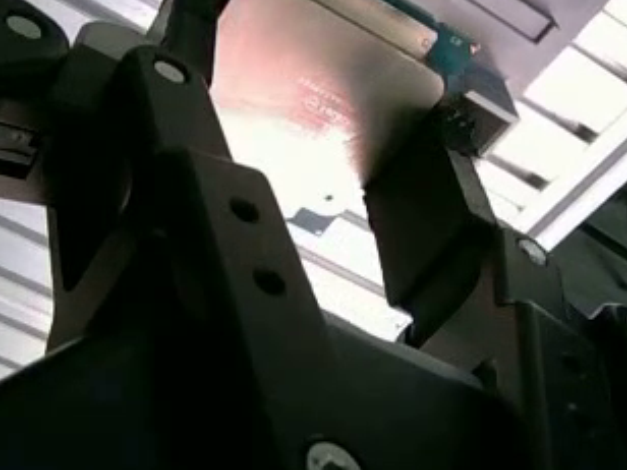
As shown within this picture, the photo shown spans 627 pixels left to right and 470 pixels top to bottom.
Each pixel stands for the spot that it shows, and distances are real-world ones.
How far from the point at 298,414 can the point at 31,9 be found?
7.0 centimetres

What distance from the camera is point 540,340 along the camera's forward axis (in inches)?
3.83

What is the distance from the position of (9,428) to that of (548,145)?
1.436 feet

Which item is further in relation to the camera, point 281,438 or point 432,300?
point 432,300

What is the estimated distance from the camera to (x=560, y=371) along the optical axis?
9.4cm

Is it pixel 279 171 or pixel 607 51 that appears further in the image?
pixel 607 51

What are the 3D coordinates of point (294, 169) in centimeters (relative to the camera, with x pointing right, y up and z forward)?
(-0.4, 1.3, 15.9)

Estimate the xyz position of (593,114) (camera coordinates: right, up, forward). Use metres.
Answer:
(0.154, 0.067, 0.454)

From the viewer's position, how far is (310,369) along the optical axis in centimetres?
7.3

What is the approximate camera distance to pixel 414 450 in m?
0.080

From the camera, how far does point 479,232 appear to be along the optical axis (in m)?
0.129

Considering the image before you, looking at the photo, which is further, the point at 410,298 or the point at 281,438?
the point at 410,298

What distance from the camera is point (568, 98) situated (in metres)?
0.447

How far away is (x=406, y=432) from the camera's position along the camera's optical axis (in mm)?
82

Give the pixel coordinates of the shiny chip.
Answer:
(306, 92)

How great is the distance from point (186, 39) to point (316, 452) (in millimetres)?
76

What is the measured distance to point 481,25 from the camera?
0.406 metres
